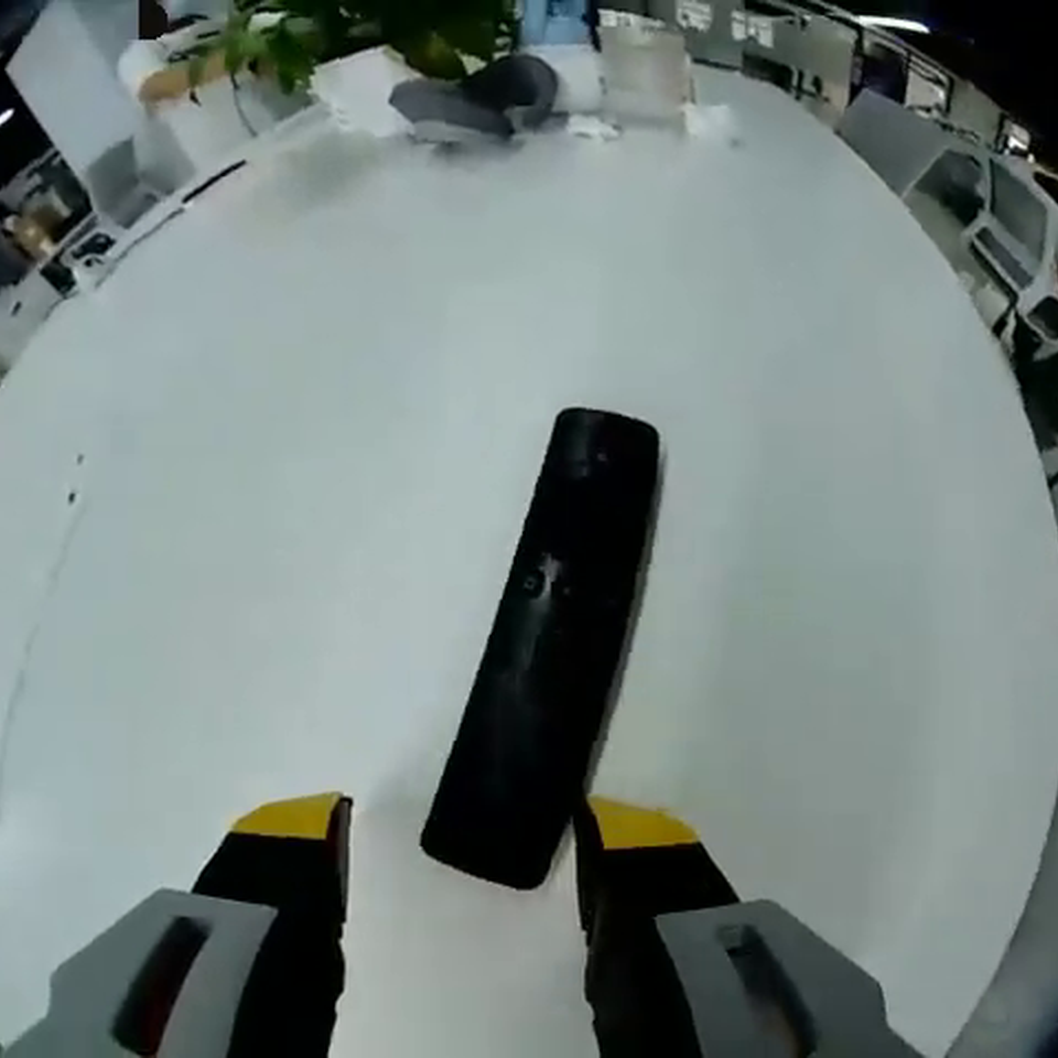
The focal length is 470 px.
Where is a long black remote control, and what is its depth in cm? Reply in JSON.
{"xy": [512, 792], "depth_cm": 11.3}
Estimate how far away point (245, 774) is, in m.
0.14
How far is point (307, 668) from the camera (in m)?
0.15
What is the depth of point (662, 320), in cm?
17.5
